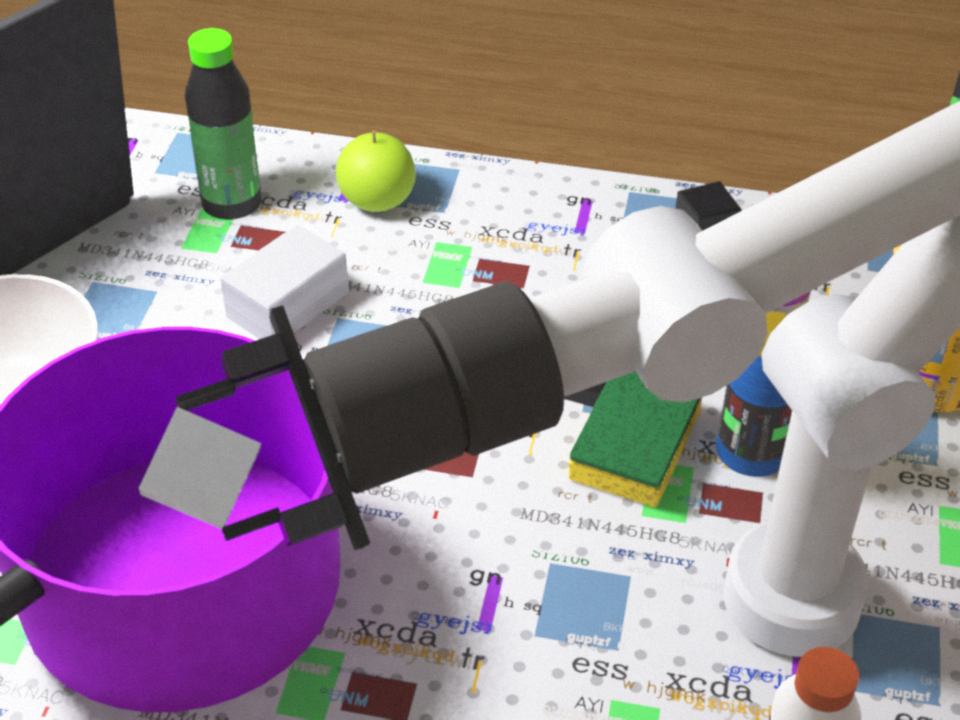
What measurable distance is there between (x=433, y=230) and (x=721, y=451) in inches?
11.79

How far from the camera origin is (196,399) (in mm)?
662

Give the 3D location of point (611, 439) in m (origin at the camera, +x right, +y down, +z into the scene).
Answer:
(0.084, 0.051, 0.995)

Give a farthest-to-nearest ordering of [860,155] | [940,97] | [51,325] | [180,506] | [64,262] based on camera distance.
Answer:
1. [940,97]
2. [64,262]
3. [51,325]
4. [860,155]
5. [180,506]

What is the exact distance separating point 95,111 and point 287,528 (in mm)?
551

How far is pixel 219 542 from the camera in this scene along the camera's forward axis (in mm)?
961

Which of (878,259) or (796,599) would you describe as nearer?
(796,599)

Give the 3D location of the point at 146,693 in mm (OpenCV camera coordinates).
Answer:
(-186, 186, 865)

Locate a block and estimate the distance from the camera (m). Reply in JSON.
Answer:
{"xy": [286, 281], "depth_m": 1.077}

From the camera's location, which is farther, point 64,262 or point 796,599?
point 64,262

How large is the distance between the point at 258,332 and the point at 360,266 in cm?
10.4

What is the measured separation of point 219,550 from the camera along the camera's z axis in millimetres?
956

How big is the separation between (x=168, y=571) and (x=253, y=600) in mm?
130

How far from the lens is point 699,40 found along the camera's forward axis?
2.506 m

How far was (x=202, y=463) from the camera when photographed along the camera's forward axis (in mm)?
652

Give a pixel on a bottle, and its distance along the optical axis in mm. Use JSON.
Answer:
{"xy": [221, 128], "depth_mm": 1125}

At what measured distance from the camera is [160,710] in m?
0.878

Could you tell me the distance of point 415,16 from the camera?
254.9 centimetres

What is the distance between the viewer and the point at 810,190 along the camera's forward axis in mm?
701
